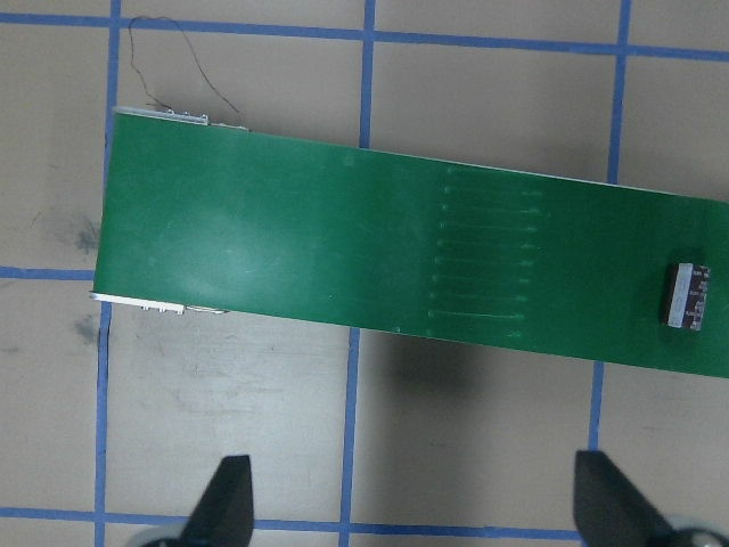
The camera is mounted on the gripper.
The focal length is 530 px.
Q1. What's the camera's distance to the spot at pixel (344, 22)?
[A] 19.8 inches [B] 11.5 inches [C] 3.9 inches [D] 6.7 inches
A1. [A]

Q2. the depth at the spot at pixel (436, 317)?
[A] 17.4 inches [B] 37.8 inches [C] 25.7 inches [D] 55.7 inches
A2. [A]

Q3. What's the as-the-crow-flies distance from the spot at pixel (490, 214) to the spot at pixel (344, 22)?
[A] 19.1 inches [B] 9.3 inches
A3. [B]

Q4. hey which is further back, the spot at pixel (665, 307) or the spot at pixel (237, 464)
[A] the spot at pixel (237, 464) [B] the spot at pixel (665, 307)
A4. [B]

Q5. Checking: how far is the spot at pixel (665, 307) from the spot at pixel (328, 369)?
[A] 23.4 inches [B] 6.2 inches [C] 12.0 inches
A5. [C]

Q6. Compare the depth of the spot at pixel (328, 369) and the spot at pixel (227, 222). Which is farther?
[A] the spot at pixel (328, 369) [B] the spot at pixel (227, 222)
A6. [A]

